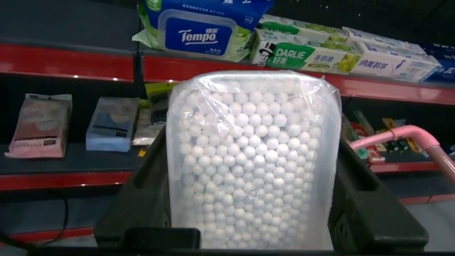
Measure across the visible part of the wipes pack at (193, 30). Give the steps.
Actual size ~ 16.1 cm
Endpoints: (146, 30), (252, 30)
Size in pixels = 252 - 146 = 106 px
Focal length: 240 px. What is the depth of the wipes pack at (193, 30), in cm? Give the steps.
Depth = focal length * actual size / size in pixels = 240 * 16.1 / 106 = 36.5 cm
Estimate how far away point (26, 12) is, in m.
0.37
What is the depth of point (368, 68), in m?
0.50
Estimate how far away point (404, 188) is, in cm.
130.3
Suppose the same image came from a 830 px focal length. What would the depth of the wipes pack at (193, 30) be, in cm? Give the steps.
Depth = focal length * actual size / size in pixels = 830 * 16.1 / 106 = 126.1 cm
